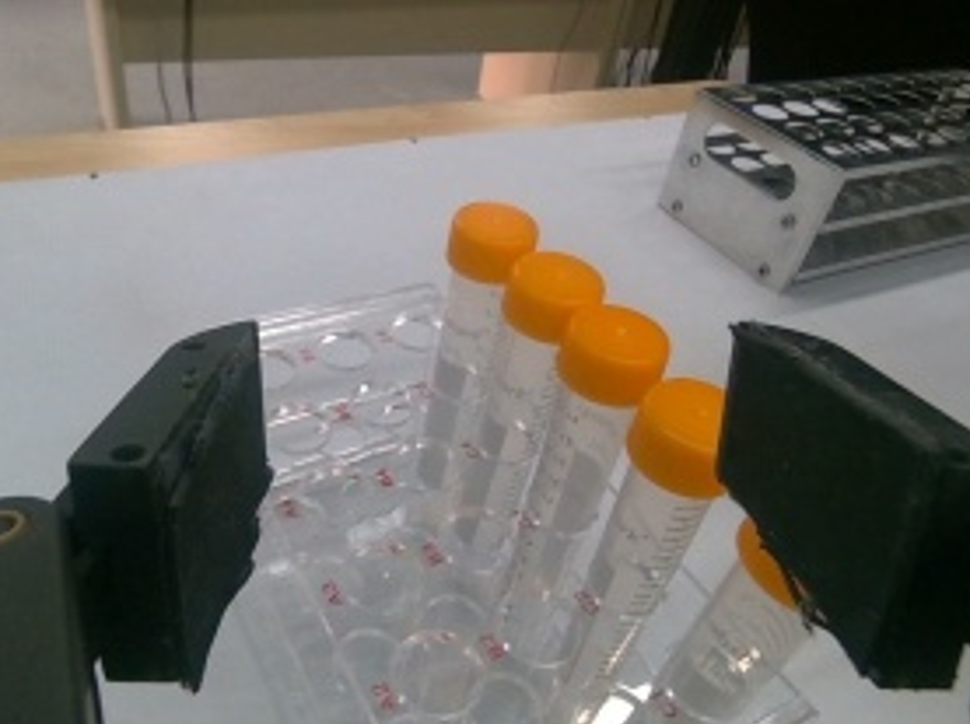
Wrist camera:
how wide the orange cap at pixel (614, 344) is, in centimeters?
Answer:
That'd be about 1.9 cm.
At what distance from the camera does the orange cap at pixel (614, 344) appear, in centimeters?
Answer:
The orange cap at pixel (614, 344) sits about 14.8 cm away.
